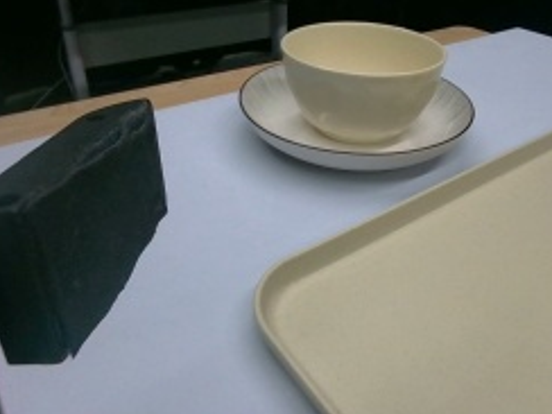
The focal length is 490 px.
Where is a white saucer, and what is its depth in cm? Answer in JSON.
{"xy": [268, 105], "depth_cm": 40.4}
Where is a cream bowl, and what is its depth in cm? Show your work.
Position in the image: (360, 91)
Edges: (288, 82), (437, 82)
Span in the image = 437 - 288 = 149 px
Real span ~ 10.4 cm
Depth = focal length * real span / span in the image = 490 * 10.4 / 149 = 34.2 cm
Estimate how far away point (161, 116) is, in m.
0.410
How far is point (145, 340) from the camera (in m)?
0.213
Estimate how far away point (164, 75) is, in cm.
215.9
